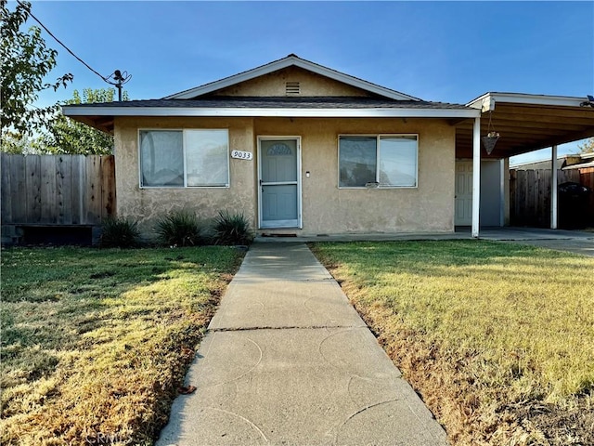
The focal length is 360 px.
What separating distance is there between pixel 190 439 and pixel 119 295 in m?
2.48

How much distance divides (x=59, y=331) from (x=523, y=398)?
301cm

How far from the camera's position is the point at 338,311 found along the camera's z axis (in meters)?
3.24

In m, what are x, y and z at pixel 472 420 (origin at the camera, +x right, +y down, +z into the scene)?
(0.80, 0.89, 1.63)

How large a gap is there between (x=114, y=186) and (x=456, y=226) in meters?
10.4

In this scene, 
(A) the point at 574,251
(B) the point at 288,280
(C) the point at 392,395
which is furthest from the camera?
(A) the point at 574,251

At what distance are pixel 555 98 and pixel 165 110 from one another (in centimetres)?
812

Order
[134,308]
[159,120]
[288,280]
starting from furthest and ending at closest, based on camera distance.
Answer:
1. [159,120]
2. [288,280]
3. [134,308]

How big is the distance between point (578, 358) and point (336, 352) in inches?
56.3

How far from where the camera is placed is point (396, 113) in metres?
7.71

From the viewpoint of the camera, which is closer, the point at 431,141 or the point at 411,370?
the point at 411,370

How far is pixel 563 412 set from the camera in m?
1.64

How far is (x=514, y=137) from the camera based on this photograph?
10.9 metres

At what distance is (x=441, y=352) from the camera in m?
2.25

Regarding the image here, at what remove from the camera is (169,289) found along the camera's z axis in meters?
3.83

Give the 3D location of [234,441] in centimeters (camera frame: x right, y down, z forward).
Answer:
(-27, 93, 154)

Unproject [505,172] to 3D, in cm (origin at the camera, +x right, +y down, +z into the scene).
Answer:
(755, -183, 1310)

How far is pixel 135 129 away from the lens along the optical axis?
8023 millimetres

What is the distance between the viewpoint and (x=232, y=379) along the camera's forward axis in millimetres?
2074

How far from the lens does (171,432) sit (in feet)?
5.27

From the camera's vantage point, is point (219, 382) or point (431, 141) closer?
point (219, 382)

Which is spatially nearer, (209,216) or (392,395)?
(392,395)

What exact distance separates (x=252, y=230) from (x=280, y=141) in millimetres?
2397
